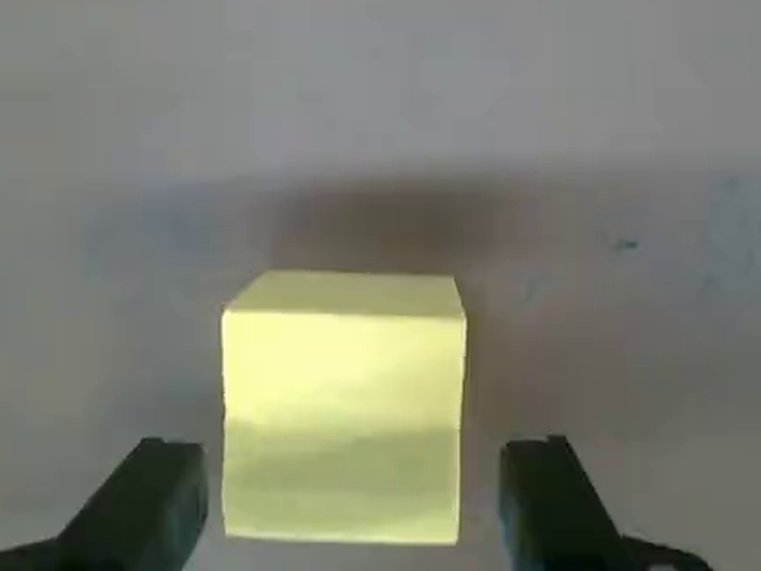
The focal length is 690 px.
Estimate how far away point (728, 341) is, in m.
0.231
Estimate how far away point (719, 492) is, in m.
0.238
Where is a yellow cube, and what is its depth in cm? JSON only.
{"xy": [343, 364], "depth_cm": 17.0}
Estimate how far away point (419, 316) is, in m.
0.170
